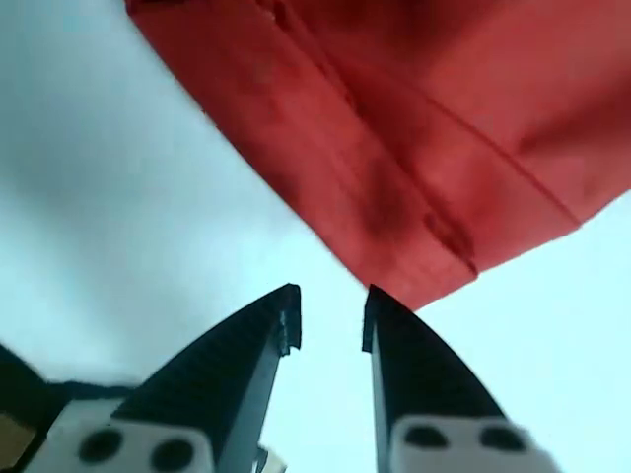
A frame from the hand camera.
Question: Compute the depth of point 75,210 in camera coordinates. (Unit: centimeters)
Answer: Approximately 15.9 cm

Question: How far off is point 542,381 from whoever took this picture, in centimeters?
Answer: Approximately 17.9 cm

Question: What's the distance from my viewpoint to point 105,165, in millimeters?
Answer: Approximately 148 mm

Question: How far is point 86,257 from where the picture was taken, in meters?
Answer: Approximately 0.169 m

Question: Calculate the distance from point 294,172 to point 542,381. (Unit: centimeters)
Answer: Approximately 13.0 cm

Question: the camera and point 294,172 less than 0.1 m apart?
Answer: Nope

